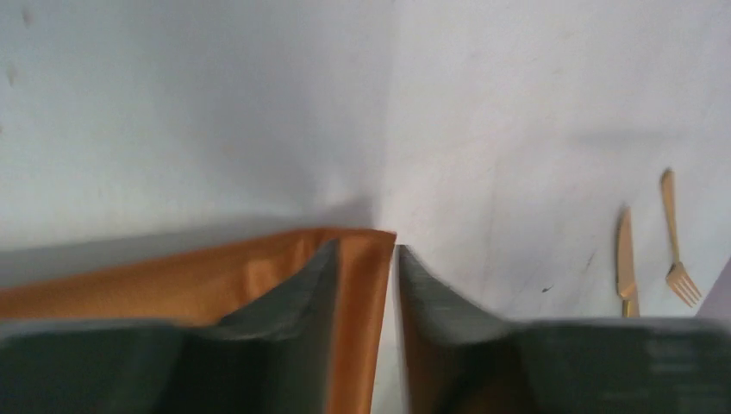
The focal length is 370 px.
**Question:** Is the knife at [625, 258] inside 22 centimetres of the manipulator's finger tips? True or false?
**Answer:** False.

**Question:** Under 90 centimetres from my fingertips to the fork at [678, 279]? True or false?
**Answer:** True.

